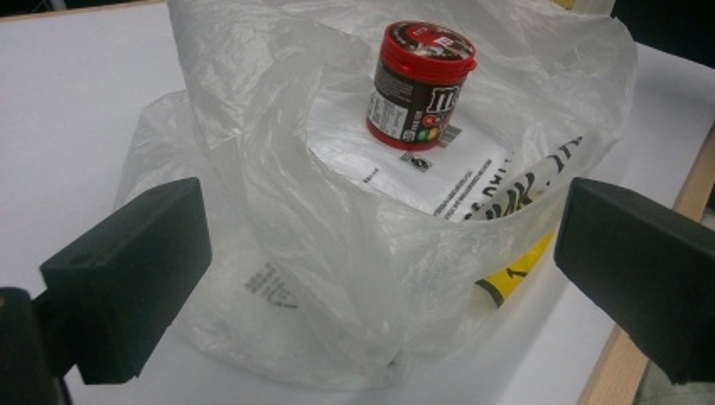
How far from the camera would you say the jar at pixel (420, 81) is? A rough figure will do.
24 centimetres.

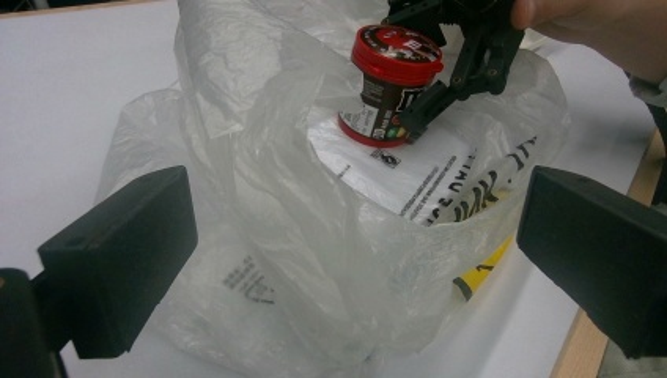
How far from the camera would you say the tub at pixel (394, 74) is? A rough figure will do.
24 centimetres.

